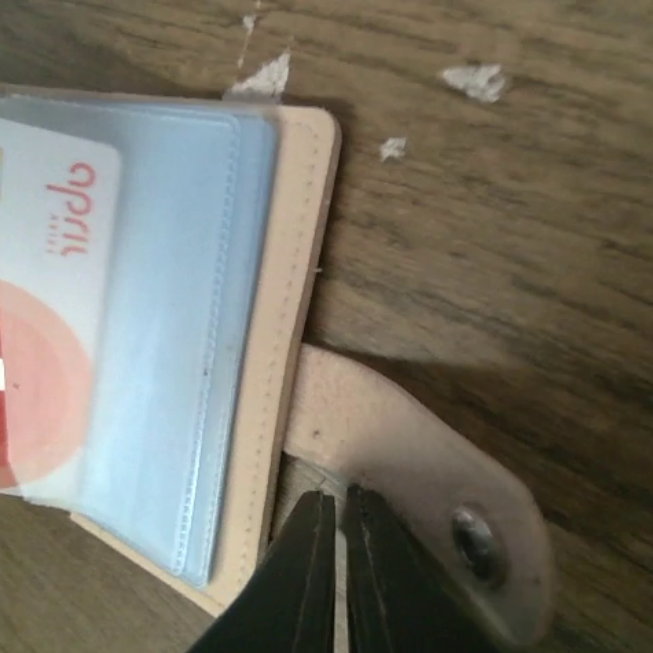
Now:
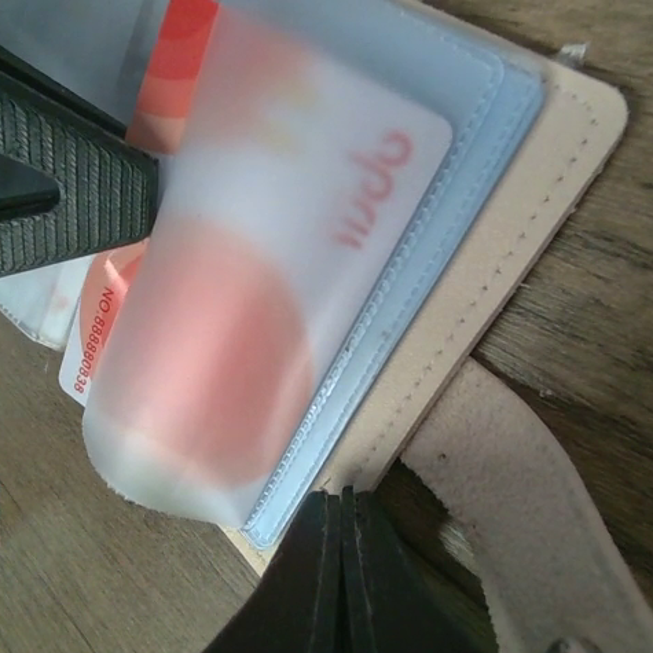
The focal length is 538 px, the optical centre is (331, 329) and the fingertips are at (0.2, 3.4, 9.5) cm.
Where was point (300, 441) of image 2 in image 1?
[195, 470]
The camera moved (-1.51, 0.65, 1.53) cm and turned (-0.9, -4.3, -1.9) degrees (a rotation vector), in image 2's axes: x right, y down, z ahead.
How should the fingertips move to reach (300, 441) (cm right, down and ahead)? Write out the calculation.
In image 1: (195, 470)
Lens distortion: small
With the camera's turn undone = (195, 470) rotated by (0.9, 4.3, 1.9) degrees = (233, 455)
Shift in x = 233 − 300 = -67 px
Pixels from centre = 233 − 331 = -98 px
Depth = (focal length × move right − pixels from centre × move ahead) ÷ shift = (538 × (-1.51) − (-98) × 1.53) ÷ (-67) = (-812.38 − (-149.94)) ÷ (-67) = -662.44 ÷ (-67) = 9.9 cm
Right of the camera = (x − centre x) × depth ÷ focal length = (300 − 331) × 9.9 ÷ 538 = -0.6 cm
Down from the camera = (y − centre y) × depth ÷ focal length = (441 − 329) × 9.9 ÷ 538 = 2.1 cm
From the fingertips = (right, down, depth) − fingertips = (-0.6, 2.1, 9.9) − (0.2, 3.4, 9.5) = (-0.8, -1.3, 0.4) cm
Between the fingers? maybe
